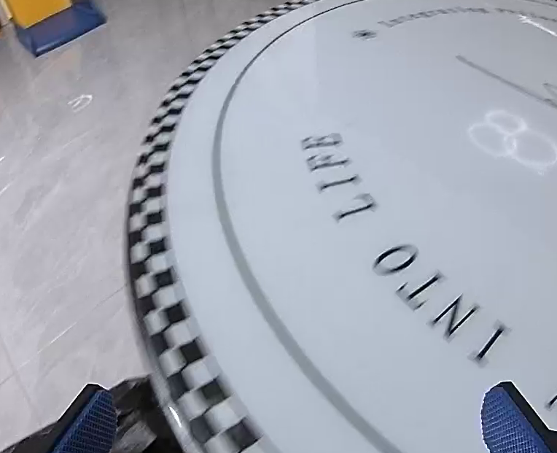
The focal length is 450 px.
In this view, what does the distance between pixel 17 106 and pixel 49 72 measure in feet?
0.721

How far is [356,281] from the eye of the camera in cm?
21.7

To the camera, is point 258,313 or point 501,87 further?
point 501,87

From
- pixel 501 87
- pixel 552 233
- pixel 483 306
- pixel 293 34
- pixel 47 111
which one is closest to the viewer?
pixel 483 306

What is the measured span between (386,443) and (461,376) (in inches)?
1.78

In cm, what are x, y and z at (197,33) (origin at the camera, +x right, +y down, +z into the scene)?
(-29.5, -69.8, 150.5)

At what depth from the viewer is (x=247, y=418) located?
173mm

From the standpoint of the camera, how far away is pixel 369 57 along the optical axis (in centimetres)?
37.9

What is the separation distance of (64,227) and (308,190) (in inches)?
30.14

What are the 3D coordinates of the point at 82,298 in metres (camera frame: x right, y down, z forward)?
(-0.349, 0.120, 0.742)

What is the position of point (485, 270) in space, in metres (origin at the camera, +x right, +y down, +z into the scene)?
(0.106, 0.021, 0.214)

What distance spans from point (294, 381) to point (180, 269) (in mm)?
86

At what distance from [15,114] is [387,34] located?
131.1cm

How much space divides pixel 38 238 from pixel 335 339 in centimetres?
85.5

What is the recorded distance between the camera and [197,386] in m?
0.185

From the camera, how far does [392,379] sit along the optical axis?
18.0 cm

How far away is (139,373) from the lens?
635 mm

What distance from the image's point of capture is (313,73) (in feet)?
1.191

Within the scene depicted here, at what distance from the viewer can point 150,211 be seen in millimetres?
264

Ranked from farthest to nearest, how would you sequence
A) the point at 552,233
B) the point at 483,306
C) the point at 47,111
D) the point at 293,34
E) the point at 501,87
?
the point at 47,111, the point at 293,34, the point at 501,87, the point at 552,233, the point at 483,306

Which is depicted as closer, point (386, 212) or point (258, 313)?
point (258, 313)

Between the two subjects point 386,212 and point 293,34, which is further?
point 293,34

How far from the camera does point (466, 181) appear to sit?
0.857 feet
